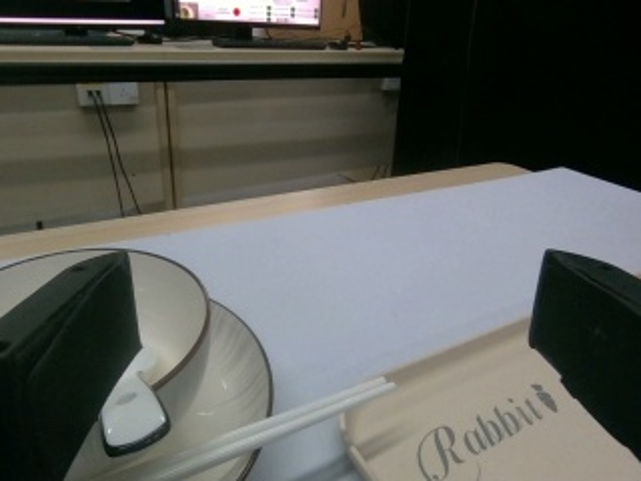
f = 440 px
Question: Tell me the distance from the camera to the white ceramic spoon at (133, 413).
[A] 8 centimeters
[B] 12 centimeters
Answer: B

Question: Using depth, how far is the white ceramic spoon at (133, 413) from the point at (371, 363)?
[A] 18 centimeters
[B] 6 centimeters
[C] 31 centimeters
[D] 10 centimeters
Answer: A

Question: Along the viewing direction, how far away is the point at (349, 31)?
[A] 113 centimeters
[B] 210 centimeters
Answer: B

